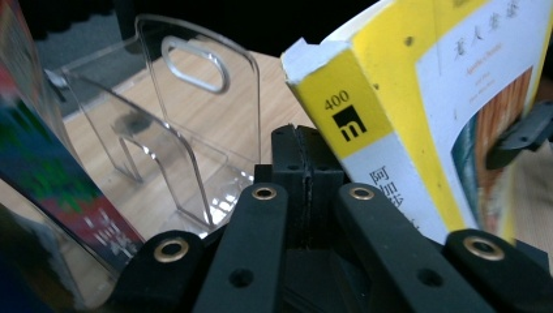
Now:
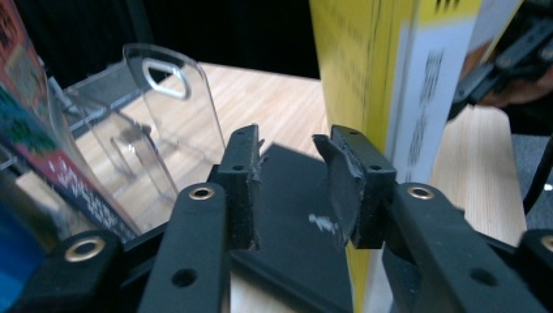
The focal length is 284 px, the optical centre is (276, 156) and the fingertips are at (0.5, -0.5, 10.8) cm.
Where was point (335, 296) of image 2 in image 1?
out of view
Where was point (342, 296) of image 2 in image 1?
out of view
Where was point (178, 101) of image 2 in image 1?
[205, 92]
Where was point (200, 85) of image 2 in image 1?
[245, 79]
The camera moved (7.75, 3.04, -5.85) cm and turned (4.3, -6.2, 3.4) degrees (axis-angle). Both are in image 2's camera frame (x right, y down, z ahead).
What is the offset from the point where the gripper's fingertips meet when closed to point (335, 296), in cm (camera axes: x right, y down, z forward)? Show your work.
Same point in image 1: out of view, so can't triangulate
Estimated depth ≈ 21.2 cm
Right of the camera = (x - centre x) × depth / focal length = (335 - 276) × 21.2 / 284 = 4.4 cm
Down from the camera = (y - centre y) × depth / focal length = (296 - 156) × 21.2 / 284 = 10.5 cm
Offset = (right, down, depth) - fingertips = (4.4, 10.5, 21.2) - (0.5, -0.5, 10.8) = (3.9, 11.0, 10.4) cm
If I closed now, would that point be between the fingertips? no
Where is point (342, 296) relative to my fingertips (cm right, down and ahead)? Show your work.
Same point in image 1: out of view, so can't triangulate
Estimated depth ≈ 21.2 cm
Right of the camera = (x - centre x) × depth / focal length = (342 - 276) × 21.2 / 284 = 4.9 cm
Down from the camera = (y - centre y) × depth / focal length = (296 - 156) × 21.2 / 284 = 10.5 cm
Offset = (right, down, depth) - fingertips = (4.9, 10.5, 21.2) - (0.5, -0.5, 10.8) = (4.4, 11.0, 10.4) cm
If I closed now, would that point be between the fingertips? no
